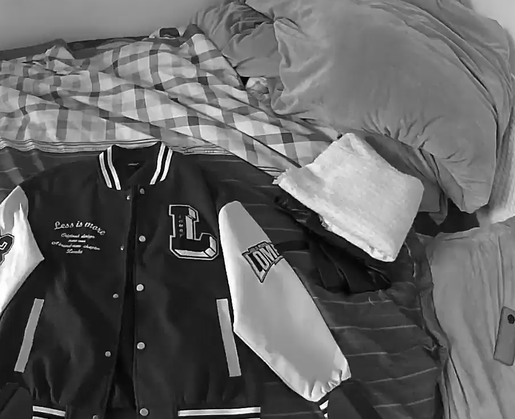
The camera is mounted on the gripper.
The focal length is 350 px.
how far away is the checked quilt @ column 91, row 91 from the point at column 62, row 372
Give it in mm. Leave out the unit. 782
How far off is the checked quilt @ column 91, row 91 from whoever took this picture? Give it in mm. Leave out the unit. 928
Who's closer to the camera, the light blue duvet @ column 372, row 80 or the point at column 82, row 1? light blue duvet @ column 372, row 80
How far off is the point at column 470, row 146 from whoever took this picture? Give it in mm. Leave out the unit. 796
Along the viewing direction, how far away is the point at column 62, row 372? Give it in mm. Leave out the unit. 518
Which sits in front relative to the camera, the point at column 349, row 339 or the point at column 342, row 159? point at column 349, row 339
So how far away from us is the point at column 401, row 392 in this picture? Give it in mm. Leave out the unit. 667
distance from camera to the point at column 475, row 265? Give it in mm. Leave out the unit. 841
